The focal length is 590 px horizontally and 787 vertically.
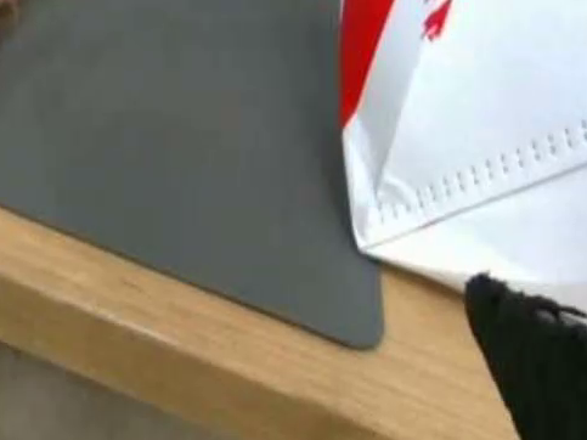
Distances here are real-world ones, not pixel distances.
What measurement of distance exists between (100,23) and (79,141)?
0.12 metres

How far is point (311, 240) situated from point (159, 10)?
0.671 feet

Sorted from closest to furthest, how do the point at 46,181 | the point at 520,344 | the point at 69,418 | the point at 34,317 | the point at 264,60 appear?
1. the point at 520,344
2. the point at 34,317
3. the point at 46,181
4. the point at 264,60
5. the point at 69,418

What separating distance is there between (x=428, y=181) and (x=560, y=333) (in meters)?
0.14

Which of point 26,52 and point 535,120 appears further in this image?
point 26,52

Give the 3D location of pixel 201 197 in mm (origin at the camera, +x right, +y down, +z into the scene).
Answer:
(-41, -7, 257)

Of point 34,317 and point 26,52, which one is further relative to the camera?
point 26,52

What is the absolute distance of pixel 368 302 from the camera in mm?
238

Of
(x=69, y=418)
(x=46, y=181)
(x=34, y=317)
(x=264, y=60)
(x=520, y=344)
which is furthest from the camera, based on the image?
(x=69, y=418)

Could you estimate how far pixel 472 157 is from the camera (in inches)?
9.45

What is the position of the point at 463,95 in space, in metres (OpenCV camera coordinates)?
(0.061, -0.034, 0.235)

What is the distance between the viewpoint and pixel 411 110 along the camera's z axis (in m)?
0.24

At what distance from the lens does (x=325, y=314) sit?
0.22 meters

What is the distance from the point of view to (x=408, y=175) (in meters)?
0.25

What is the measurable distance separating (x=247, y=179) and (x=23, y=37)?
139 millimetres

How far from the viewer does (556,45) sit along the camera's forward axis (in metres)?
0.23

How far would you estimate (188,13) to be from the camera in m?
0.41

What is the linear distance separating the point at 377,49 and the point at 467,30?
0.117 feet

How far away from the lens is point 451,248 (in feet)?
0.83

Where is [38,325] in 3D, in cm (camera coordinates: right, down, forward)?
(-8.8, 2.7, 19.2)

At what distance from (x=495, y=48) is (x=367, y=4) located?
5.4 cm

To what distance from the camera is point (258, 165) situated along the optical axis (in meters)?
0.29

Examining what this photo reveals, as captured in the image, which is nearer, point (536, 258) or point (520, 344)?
point (520, 344)
